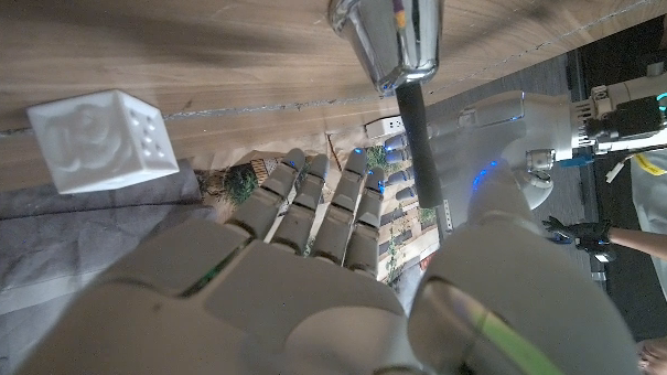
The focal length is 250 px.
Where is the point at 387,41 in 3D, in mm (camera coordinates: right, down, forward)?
(27, -68, 126)

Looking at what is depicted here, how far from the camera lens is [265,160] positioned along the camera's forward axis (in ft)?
1.853

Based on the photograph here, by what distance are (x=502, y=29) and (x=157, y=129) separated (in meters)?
0.350

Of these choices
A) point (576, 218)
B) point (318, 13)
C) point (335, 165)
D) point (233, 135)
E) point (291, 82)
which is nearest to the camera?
point (318, 13)

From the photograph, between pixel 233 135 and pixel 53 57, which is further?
pixel 233 135

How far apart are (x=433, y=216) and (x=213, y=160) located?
79.9 centimetres

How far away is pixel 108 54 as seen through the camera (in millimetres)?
135

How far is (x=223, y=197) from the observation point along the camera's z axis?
0.497 m

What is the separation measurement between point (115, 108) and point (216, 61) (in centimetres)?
7.3

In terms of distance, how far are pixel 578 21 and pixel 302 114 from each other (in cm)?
38.8

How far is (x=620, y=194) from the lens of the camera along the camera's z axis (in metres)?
1.252

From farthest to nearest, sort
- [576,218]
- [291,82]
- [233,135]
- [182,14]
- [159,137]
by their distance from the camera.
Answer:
1. [576,218]
2. [233,135]
3. [291,82]
4. [159,137]
5. [182,14]

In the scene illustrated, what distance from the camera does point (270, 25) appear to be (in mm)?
149

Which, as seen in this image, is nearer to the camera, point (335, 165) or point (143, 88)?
point (143, 88)

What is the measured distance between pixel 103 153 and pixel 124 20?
93 millimetres

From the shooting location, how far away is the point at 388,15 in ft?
0.399

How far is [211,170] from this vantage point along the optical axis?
0.498m

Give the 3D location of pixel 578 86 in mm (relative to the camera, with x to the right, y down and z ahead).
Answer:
(1314, -499, 1294)

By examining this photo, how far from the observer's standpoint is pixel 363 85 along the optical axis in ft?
1.079

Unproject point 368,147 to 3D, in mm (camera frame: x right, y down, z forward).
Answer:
(111, -115, 769)

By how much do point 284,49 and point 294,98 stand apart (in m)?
0.125

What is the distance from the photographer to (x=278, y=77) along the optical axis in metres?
0.225
